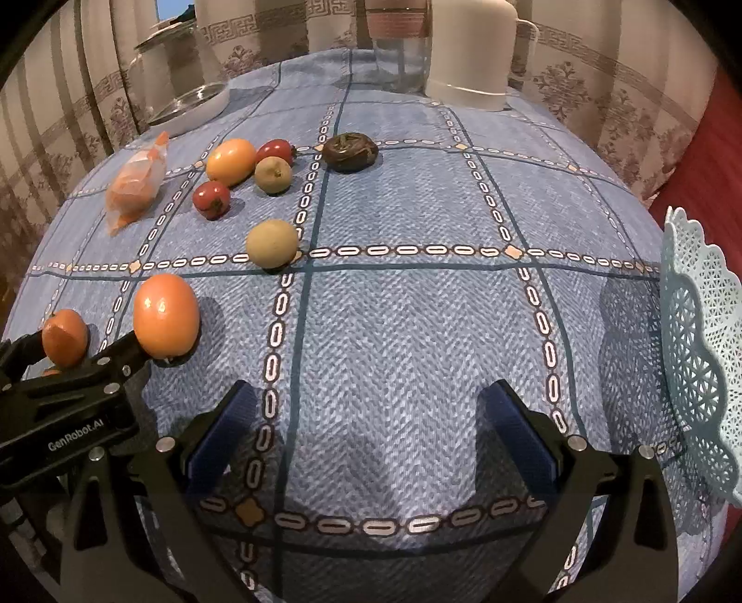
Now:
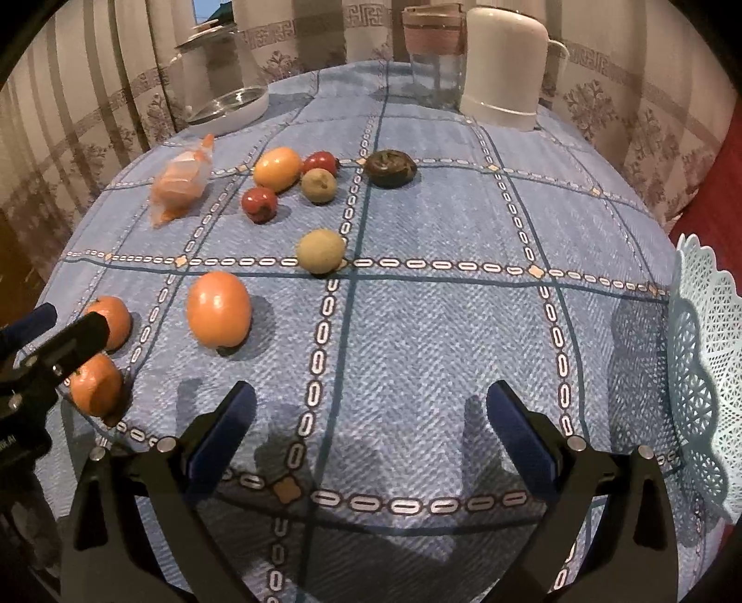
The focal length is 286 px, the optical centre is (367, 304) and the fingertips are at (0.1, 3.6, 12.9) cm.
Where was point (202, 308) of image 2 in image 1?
[146, 315]
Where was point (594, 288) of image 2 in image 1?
[578, 267]
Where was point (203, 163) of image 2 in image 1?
[156, 161]
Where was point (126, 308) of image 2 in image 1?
[82, 320]
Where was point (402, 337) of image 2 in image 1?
[364, 334]
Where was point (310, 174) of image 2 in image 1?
[264, 163]
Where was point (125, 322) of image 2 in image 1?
[81, 335]
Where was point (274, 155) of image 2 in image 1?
[227, 147]
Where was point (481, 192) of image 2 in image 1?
[448, 171]
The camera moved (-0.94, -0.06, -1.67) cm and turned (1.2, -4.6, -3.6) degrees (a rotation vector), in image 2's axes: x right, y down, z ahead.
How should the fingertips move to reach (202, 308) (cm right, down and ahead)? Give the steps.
Match in image 1: (146, 315)
Lens distortion: too large to triangulate
Estimated depth ≈ 12.3 cm
Right of the camera ≈ -8.1 cm
Down from the camera ≈ 0.2 cm
Offset = (right, down, depth) − fingertips = (-8.1, 0.2, 12.3) − (0.1, 3.6, 12.9) = (-8.2, -3.4, -0.6) cm
Is that point where the fingertips would close? no
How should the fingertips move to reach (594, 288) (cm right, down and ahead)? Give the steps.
Match in image 1: (578, 267)
Lens distortion: too large to triangulate
Estimated depth ≈ 14.8 cm
Right of the camera ≈ 15.3 cm
Down from the camera ≈ -1.1 cm
Offset = (right, down, depth) − fingertips = (15.3, -1.1, 14.8) − (0.1, 3.6, 12.9) = (15.2, -4.7, 1.9) cm
Is that point where the fingertips would close? no
